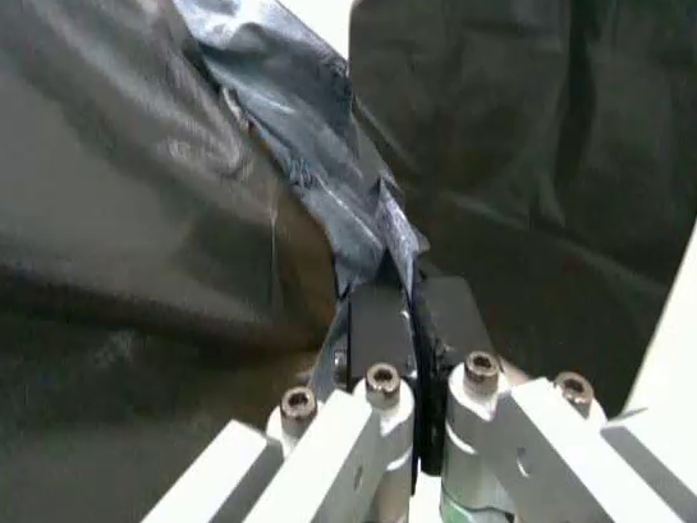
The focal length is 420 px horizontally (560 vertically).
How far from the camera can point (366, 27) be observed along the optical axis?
390 millimetres

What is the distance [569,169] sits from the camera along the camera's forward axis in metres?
0.324

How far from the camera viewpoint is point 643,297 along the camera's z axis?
1.040 feet

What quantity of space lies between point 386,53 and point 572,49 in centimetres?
15.8

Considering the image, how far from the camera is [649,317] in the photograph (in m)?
0.318

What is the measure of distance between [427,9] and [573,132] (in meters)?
0.144

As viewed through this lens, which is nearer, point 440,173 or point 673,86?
point 673,86

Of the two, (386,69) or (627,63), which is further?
(386,69)

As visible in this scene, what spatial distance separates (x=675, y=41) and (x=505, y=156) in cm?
12.6

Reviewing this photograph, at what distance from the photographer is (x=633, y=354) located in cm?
33.4

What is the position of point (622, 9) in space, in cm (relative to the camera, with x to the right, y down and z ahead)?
(18.6, -12.9, 27.6)

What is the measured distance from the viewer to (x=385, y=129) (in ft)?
1.360

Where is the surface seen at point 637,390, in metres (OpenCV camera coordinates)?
(0.270, 0.091, 0.378)

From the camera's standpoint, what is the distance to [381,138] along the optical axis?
0.417m

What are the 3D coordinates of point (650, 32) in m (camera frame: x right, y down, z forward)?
(0.201, -0.114, 0.269)

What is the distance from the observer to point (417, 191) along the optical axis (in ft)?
1.358

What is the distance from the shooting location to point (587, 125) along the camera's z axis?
308 mm

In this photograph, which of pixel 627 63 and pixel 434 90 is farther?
pixel 434 90

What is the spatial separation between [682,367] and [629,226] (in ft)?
0.404

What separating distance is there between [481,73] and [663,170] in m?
0.145

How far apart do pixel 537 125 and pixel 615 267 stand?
0.345 feet
